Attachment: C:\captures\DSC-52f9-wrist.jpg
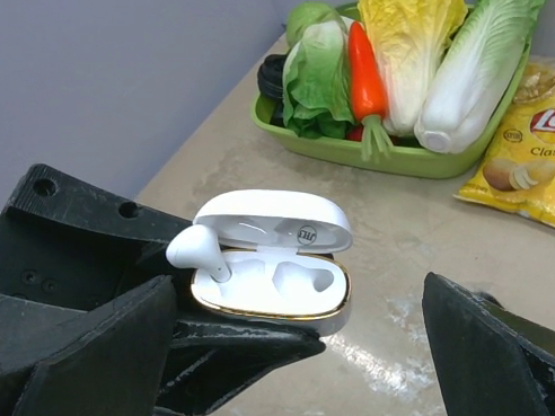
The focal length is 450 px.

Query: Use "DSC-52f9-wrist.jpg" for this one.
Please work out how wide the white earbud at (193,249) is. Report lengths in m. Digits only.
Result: 0.018
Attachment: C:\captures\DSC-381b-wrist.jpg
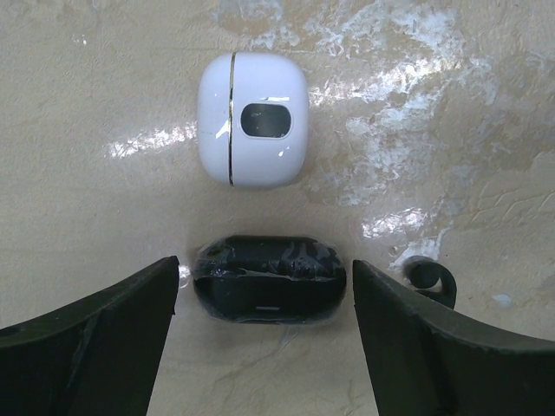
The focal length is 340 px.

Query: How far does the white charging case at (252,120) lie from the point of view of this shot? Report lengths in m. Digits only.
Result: 0.128
